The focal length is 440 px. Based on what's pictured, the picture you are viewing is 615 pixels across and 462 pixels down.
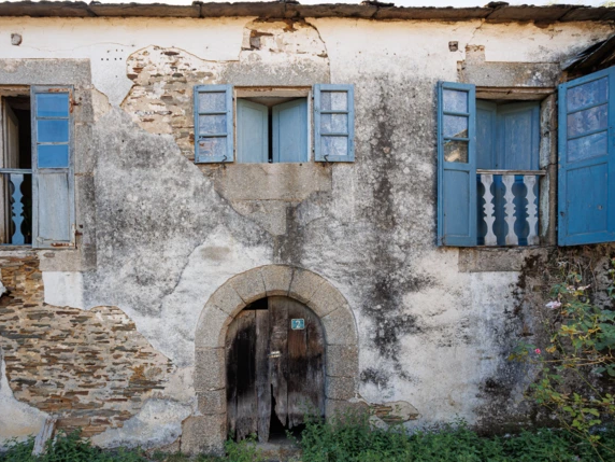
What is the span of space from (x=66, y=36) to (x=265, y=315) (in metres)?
3.72

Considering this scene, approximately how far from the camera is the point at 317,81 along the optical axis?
15.7ft

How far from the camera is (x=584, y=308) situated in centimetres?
425

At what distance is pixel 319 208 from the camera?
15.6 feet

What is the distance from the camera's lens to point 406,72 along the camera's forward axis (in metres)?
4.82

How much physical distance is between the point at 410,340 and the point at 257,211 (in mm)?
2178

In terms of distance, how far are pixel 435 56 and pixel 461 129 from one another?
0.86 meters

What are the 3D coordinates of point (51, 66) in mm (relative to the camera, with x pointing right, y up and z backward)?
(-2769, 1777, -4736)

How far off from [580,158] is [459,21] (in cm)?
200

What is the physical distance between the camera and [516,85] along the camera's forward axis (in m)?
4.87

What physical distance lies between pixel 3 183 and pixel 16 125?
815 millimetres

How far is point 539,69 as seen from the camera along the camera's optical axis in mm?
4883

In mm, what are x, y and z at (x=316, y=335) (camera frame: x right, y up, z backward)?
(102, -1166, -4882)

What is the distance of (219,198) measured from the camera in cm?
472

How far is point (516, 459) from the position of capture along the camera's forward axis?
168 inches

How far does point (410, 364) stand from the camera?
4.75 metres

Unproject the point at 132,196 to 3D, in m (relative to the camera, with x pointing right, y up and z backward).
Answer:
(-1.88, 0.37, -4.72)

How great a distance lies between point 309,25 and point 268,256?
2567mm
